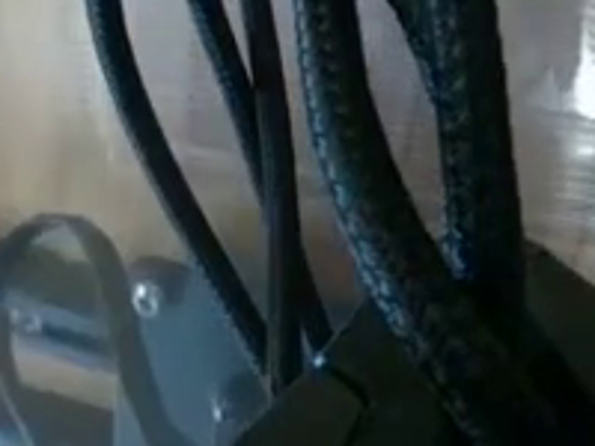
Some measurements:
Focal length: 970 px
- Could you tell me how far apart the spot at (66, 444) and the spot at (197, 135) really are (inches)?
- Straight line: 4.3 inches.
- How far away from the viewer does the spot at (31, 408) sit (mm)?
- Depth: 301 millimeters.
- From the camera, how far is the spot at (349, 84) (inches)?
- Somewhere near 3.2 inches.
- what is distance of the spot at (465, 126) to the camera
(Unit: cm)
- I'd estimate 7.5 centimeters.
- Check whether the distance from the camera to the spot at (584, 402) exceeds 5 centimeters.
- yep
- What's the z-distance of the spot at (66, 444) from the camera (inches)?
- About 11.9 inches.
